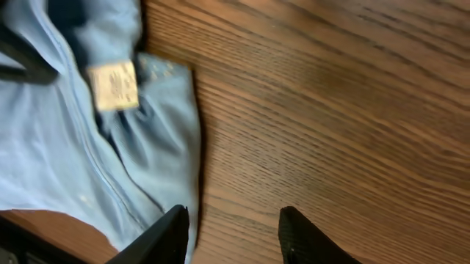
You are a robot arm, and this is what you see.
[INFO] Image vertical correction to aim the jaws at the label @ (111, 76): Up.
[INFO] sideways offset of the label @ (111, 76) from fingertips: Left 8 cm.
[INFO] the label @ (111, 76) approach depth from the jaw tips: 9 cm.
